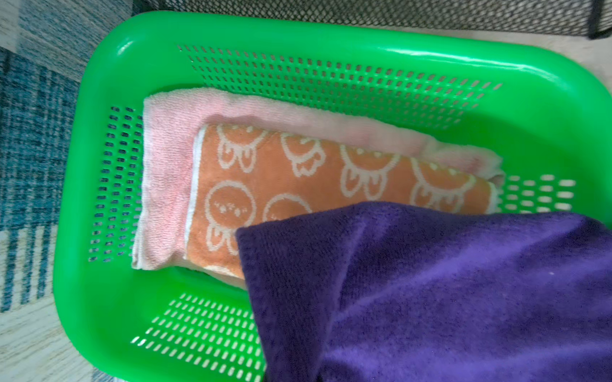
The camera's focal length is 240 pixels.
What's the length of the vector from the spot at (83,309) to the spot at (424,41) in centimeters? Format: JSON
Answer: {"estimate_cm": 31.8}
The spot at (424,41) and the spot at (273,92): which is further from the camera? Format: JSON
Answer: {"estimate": "spot at (273,92)"}
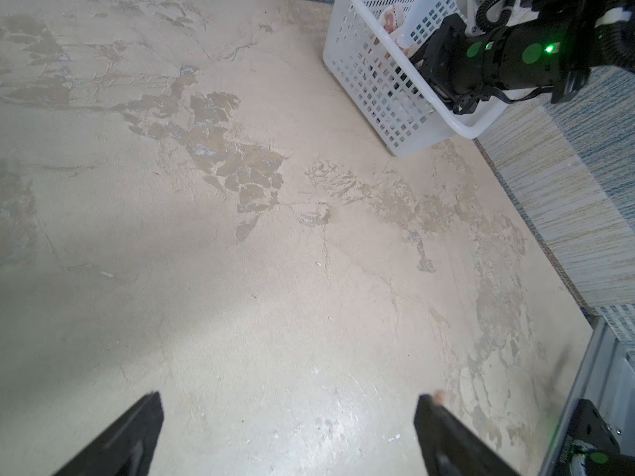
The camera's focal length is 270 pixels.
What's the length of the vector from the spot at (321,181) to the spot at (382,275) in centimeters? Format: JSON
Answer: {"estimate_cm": 12.8}
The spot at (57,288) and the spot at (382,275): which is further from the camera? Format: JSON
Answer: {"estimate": "spot at (382,275)"}
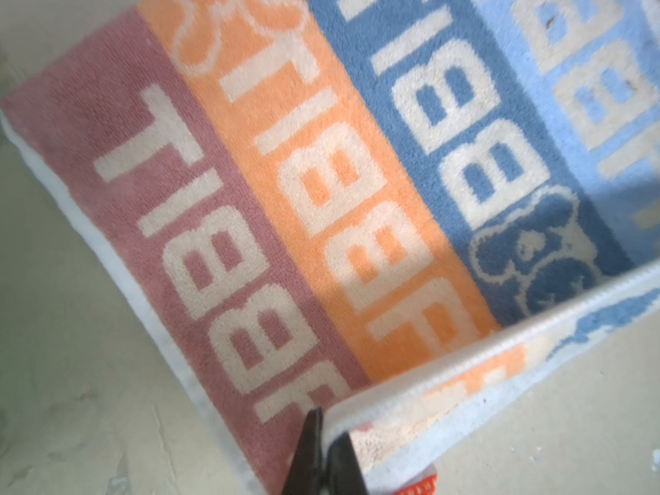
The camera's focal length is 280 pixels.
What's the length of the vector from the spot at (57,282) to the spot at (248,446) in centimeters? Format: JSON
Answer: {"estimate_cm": 11.5}
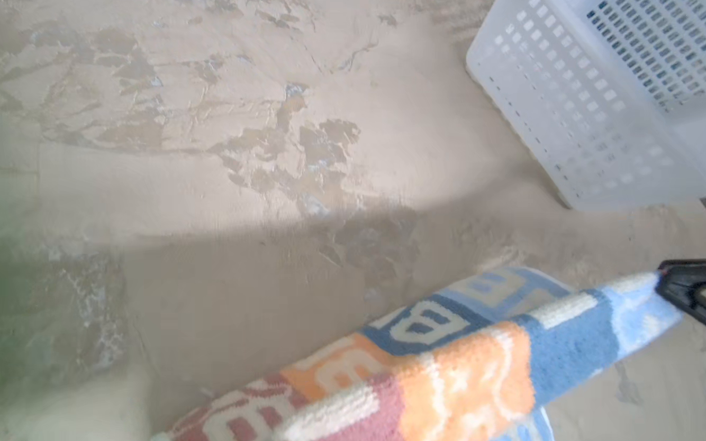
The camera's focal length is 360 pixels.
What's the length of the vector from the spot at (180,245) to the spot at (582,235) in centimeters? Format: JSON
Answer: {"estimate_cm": 39.0}
